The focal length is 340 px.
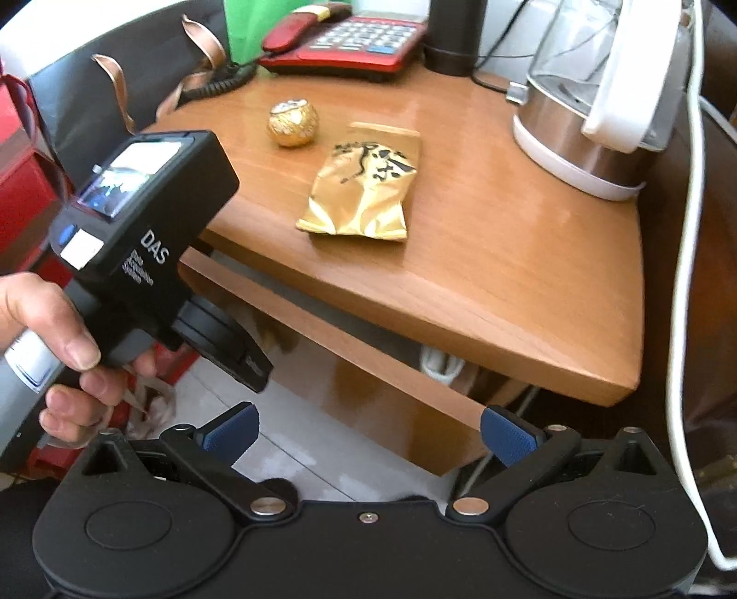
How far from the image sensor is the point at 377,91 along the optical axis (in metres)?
0.289

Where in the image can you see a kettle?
[594, 106]

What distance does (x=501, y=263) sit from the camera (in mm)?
175

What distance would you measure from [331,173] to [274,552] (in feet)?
0.567

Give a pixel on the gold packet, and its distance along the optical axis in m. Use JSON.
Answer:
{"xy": [363, 184], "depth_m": 0.178}

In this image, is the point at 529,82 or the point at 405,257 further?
the point at 529,82

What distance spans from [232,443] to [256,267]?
0.123m

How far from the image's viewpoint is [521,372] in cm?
16.3

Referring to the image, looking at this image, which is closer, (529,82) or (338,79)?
(529,82)

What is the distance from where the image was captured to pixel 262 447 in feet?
1.804

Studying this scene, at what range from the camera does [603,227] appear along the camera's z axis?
199mm

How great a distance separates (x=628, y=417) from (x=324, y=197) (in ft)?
0.687

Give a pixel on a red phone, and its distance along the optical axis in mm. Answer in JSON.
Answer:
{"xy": [349, 39], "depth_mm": 287}

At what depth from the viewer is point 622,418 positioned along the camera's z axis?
0.162m

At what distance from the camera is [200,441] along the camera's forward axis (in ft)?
0.274

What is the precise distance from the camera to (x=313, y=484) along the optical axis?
1.712ft

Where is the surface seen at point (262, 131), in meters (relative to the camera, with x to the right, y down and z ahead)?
(-0.091, -0.157, 0.241)

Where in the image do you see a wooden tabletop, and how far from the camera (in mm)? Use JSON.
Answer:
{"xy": [506, 276], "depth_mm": 171}

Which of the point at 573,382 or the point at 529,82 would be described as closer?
the point at 573,382

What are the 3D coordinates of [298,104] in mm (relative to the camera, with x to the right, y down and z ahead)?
(-52, -151, 200)

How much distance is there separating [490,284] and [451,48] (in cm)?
33.4
